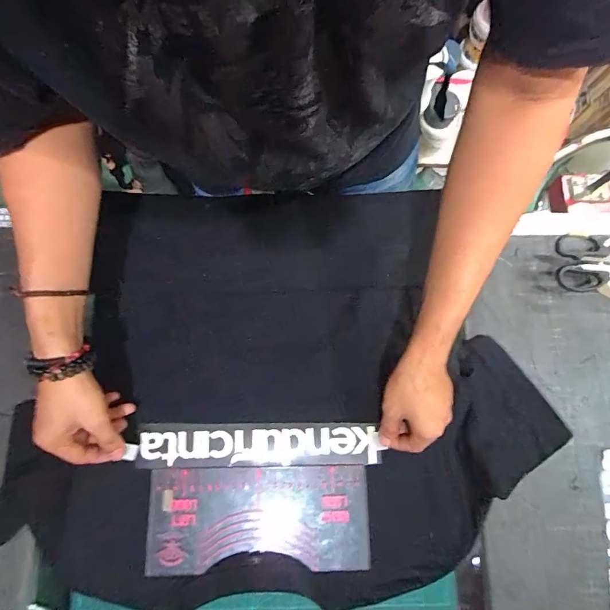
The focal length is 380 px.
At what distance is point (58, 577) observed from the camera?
0.461 m

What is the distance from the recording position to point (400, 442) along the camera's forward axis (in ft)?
1.526

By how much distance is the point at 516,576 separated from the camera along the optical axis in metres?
0.458

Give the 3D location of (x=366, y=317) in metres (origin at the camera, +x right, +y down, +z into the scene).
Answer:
(0.083, 0.017, 0.526)

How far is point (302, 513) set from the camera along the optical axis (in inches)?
18.12

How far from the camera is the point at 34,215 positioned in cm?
37.2

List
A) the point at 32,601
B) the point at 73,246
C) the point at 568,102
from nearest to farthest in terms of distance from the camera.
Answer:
the point at 568,102 < the point at 73,246 < the point at 32,601

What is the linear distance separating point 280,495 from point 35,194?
0.418 m

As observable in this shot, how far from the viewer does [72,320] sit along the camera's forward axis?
15.53 inches

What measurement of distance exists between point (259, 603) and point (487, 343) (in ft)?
1.392

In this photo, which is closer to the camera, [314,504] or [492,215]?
[492,215]

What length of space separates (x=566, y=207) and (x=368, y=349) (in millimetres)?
402

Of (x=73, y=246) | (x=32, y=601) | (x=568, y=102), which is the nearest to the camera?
(x=568, y=102)

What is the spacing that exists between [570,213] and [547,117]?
383mm

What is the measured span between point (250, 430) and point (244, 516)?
0.100m

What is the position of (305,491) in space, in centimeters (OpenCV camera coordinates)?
(0.0, 22.7, 46.7)

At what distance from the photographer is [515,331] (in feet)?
1.720

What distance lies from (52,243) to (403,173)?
1.724 feet

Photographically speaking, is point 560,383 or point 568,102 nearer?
point 568,102

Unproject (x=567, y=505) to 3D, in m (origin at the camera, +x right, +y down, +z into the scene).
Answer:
(0.330, 0.252, 0.483)

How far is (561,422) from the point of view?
1.636ft

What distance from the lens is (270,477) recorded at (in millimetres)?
473

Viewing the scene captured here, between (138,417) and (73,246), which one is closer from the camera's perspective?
(73,246)
